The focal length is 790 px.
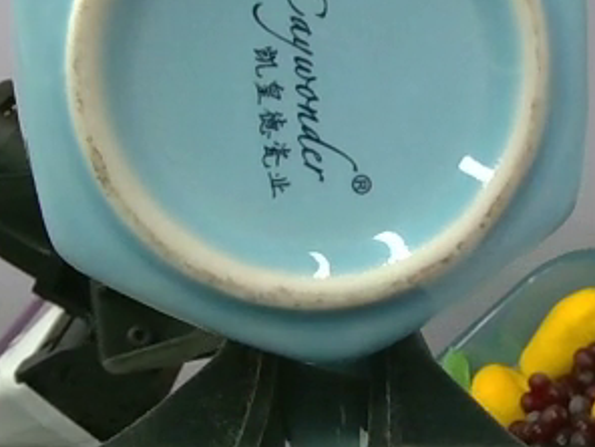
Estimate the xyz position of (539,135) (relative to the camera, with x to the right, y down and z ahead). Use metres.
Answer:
(0.025, -0.009, 0.078)

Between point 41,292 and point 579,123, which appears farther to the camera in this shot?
point 41,292

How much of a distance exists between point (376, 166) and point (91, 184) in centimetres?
2.9

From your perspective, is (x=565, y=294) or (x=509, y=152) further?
(x=565, y=294)

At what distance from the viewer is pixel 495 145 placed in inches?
3.11

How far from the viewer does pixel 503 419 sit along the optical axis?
0.72m

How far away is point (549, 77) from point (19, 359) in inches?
14.87

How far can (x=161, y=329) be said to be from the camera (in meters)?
0.23

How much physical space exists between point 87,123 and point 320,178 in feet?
0.08

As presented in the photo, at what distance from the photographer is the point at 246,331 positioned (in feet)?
0.29

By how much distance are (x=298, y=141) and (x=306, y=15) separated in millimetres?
13

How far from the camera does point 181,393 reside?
9.7cm

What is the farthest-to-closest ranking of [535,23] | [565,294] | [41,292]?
[565,294], [41,292], [535,23]

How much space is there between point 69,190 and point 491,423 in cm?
5.0

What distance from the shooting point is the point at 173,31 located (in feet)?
0.26

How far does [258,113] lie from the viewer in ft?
0.27

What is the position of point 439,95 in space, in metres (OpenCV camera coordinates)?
(0.014, -0.013, 0.079)

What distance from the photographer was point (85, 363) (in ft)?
1.20

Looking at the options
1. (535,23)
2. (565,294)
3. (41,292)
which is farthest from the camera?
(565,294)

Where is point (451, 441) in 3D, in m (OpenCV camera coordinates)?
(0.016, 0.022, 0.079)

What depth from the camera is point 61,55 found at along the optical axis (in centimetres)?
8.0

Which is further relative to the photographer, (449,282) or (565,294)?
(565,294)

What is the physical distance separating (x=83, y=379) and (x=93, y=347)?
0.082 feet
